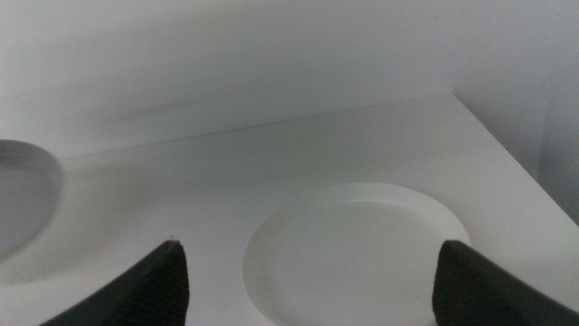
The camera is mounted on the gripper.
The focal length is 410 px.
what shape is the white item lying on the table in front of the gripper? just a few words round and flat
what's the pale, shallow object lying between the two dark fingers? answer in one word plate
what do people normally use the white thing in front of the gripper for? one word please eating
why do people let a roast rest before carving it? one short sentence resting helps the meat hold on to its juices when it's cut.
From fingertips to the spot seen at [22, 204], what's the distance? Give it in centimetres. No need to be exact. 43 cm.
